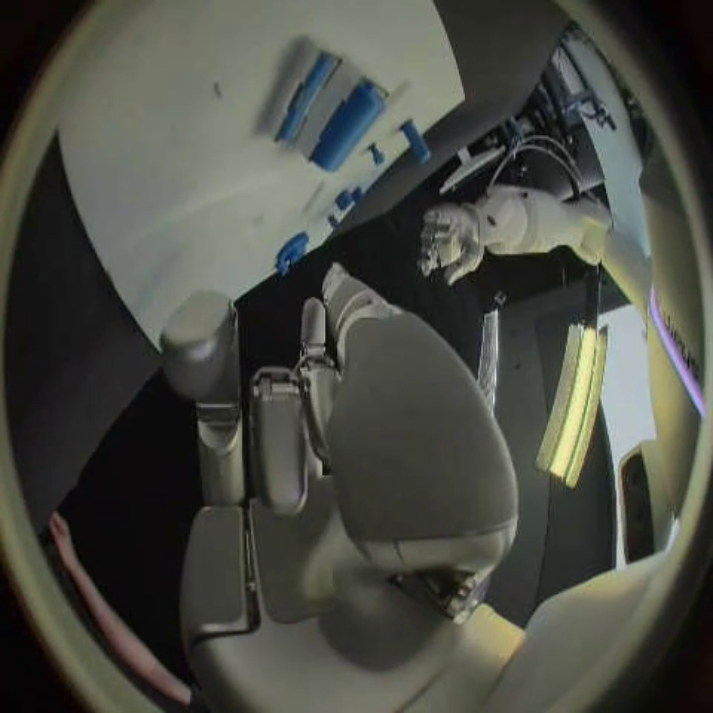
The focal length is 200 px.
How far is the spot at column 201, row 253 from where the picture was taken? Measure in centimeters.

14.7 centimeters

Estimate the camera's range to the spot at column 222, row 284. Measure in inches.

9.3 inches

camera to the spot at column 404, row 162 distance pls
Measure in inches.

12.5 inches

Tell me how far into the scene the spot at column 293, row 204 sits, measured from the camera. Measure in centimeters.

20.6 centimeters

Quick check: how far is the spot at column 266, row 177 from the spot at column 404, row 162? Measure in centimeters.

31.6 centimeters

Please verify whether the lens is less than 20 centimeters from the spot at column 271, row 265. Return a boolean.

false

